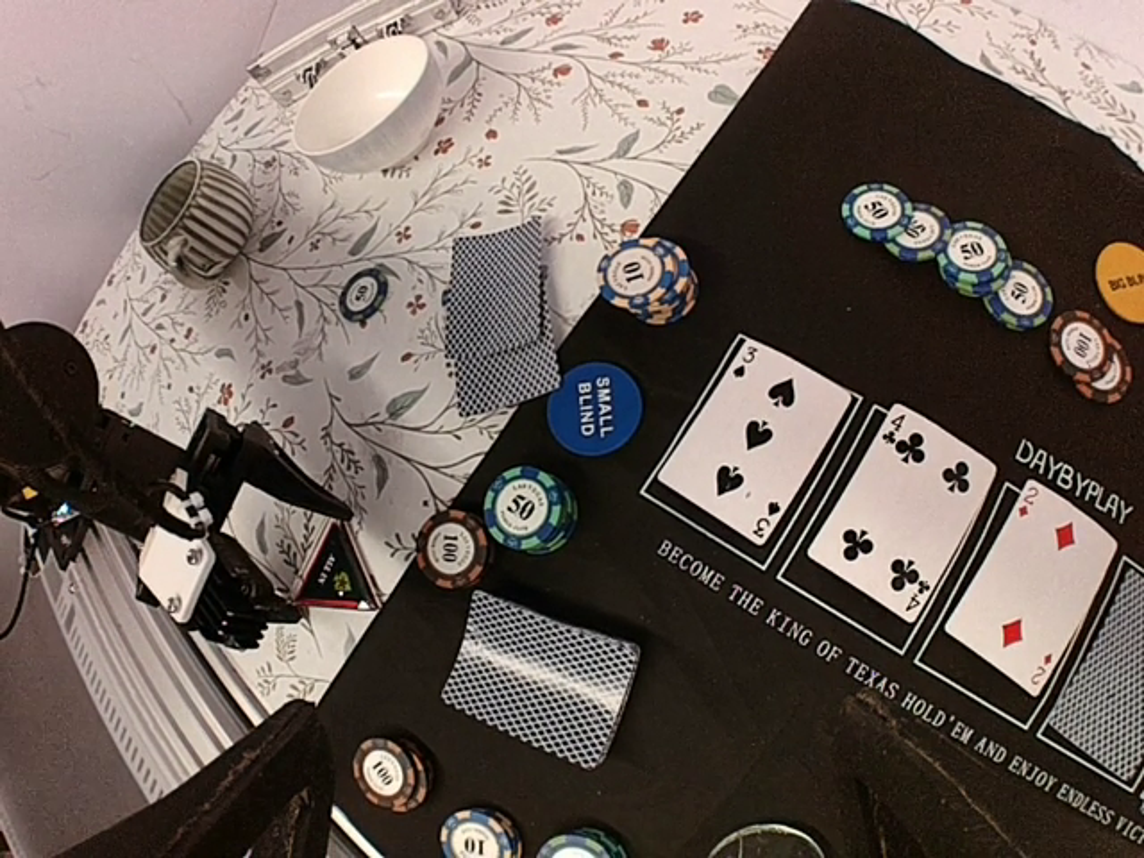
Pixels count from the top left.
Which vertical rule-of-thirds line is the white bowl at (365, 99) farther from: left or right?
Answer:
Right
To push the blue small-blind button at (596, 406) away from the striped mug at (193, 215), should I put my hand on the left or right side of the blue small-blind button at (596, 406), as seen from the camera?
Answer:
Left
Which sideways nudge to the striped mug at (193, 215) is the risky one with the deck at (542, 676) nearby, right or left from the camera's view?
Answer:
Right
Want the white bowl at (365, 99) farther from the image centre? Push it from which side, right or left?
Answer:
Right
Reading the image from its top edge downward, does the striped mug at (193, 215) come after the deck at (542, 676)?
Answer:
No
